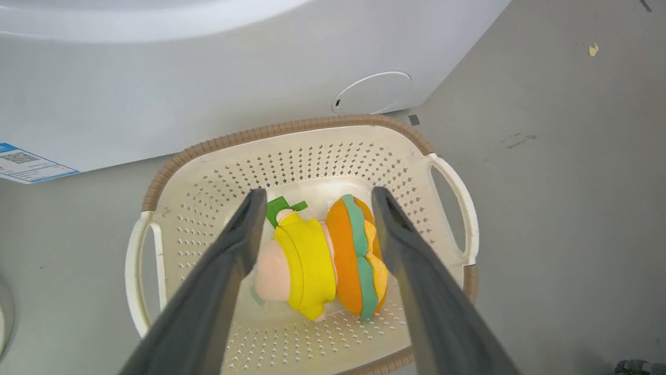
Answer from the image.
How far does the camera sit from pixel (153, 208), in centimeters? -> I'd estimate 24.1cm.
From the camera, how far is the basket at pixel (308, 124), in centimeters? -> Its depth is about 28.1cm.
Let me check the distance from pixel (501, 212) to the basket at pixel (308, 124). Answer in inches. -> Somewhere around 14.8in.
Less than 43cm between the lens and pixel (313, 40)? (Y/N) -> Y
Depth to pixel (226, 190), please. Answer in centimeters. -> It's 35.2cm away.
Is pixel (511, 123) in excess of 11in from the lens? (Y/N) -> Y
